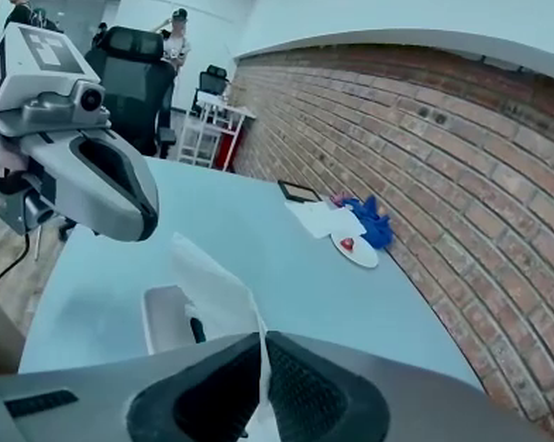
Operator: What's the camera depth reading for the surface at <121, 240>? Measure in mm. Leave out the unit.
Robot: 116
Operator: Give the depth of the surface at <121, 235> relative to the camera. Measure in mm. Leave out the unit.
Robot: 115
Operator: Is the surface at <227, 130> at a shallower depth than the surface at <114, 296>?
Robot: no
Operator: Which is nearer in depth, the surface at <322, 85> or the surface at <377, 337>?
Robot: surface at <377, 337>
Operator: Judge whether the surface at <357, 344> lies more than 240 mm away from the camera.
Robot: yes
Operator: Estimate the real-world distance between the surface at <377, 337> and the surface at <121, 240>. Measure in mm. Leave out the unit.
Robot: 425
